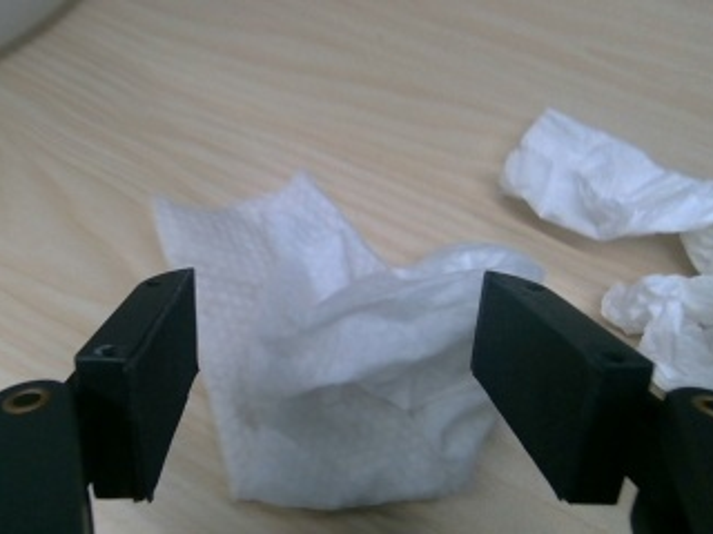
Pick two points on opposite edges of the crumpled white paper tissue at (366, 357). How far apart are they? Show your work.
Physical size ≈ 8.5 cm
Endpoints: (342, 214), (391, 502)
Size in pixels = √((391 − 342)² + (502 − 214)²) = 292 px
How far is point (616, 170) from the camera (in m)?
0.156
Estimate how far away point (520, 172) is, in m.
0.150
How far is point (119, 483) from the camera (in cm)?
6.8
